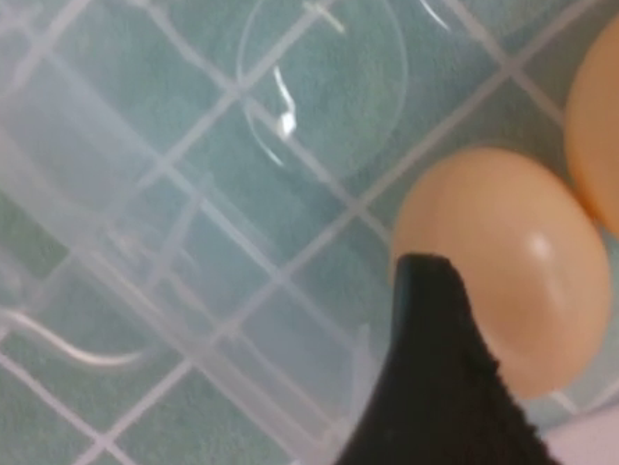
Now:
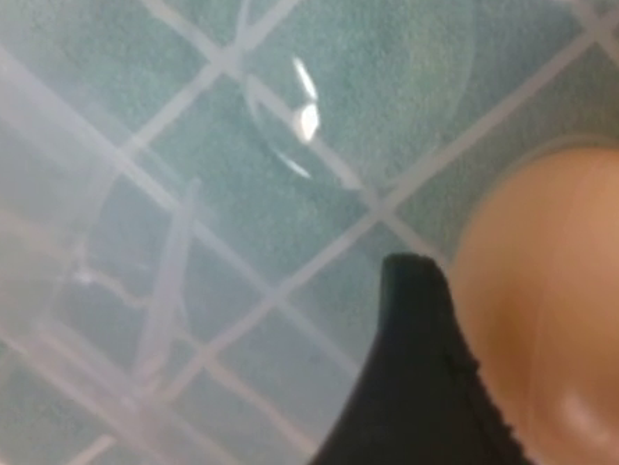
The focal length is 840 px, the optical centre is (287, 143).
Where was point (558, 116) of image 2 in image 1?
[486, 133]
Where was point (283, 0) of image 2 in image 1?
[277, 46]
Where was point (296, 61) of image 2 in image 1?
[288, 91]
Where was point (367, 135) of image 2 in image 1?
[343, 147]
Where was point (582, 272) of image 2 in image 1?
[470, 230]
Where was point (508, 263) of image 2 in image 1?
[423, 227]
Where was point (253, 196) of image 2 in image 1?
[259, 195]
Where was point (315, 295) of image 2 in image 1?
[307, 275]
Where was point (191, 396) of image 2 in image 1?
[213, 357]
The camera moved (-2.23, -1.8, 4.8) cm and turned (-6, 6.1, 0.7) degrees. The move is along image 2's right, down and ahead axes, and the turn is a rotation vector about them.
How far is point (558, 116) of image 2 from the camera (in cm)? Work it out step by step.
Match in image 1: (486, 133)
Lens distortion: small
Without the rotation = (486, 133) rotated by (6, -6.1, -0.7) degrees = (394, 44)
Parallax in x = 394 − 558 = -164 px
Pixels from centre = 394 − 287 = 107 px
Depth = (focal length × move right − pixels from centre × move ahead) / parallax = (840 × (-2.23) − 107 × 4.8) / (-164) = (-1873.2 − 513.6) / (-164) = -2386.8 / (-164) = 14.6 cm
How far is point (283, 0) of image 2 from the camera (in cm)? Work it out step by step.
Match in image 1: (277, 46)
Lens distortion: small
Without the rotation = (277, 46) rotated by (6, -6.1, -0.7) degrees = (184, -45)
Parallax in x = 184 − 283 = -99 px
Pixels from centre = 184 − 287 = -103 px
Depth = (focal length × move right − pixels from centre × move ahead) / parallax = (840 × (-2.23) − (-103) × 4.8) / (-99) = (-1873.2 − (-494.4)) / (-99) = -1378.8 / (-99) = 13.9 cm
